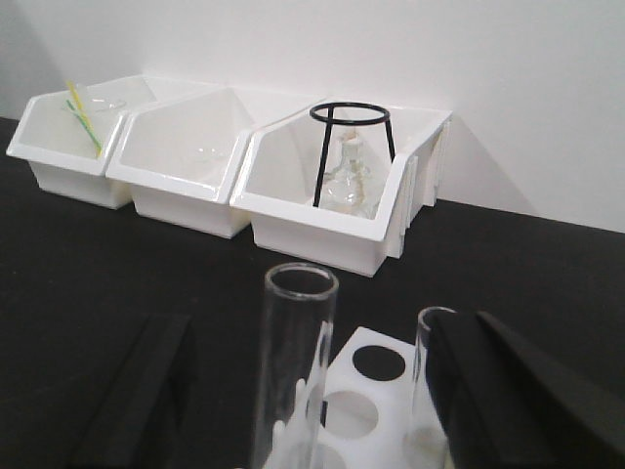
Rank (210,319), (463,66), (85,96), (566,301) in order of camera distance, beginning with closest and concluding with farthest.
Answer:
(210,319), (566,301), (463,66), (85,96)

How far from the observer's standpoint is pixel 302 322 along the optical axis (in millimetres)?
117

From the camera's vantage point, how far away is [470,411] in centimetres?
8.3

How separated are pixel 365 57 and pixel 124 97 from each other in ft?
1.159

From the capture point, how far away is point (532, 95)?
0.521 meters

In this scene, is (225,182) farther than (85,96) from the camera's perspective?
No

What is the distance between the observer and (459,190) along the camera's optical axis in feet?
1.958

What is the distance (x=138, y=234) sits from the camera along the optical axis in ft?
1.679

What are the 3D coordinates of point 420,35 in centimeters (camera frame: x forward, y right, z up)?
(54.6, 12.0, 20.4)

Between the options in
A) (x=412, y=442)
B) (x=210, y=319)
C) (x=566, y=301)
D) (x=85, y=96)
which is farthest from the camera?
(x=85, y=96)

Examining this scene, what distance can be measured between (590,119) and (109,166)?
50.6 centimetres

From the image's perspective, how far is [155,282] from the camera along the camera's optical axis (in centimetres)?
43.1

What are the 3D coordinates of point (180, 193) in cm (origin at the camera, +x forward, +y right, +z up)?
(47.9, -13.1, 2.4)

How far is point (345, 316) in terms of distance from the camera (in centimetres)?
39.3

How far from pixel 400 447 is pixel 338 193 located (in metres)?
0.345

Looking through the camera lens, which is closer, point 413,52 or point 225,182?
point 225,182

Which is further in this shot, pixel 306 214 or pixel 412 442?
pixel 306 214

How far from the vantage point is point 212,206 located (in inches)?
19.28

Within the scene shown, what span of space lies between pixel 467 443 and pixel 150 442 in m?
0.053

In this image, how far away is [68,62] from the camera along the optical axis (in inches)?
31.61

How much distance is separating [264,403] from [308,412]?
14 mm

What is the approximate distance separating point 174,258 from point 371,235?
19.6 centimetres

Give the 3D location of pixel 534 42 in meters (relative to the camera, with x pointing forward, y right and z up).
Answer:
(0.502, 0.227, 0.180)
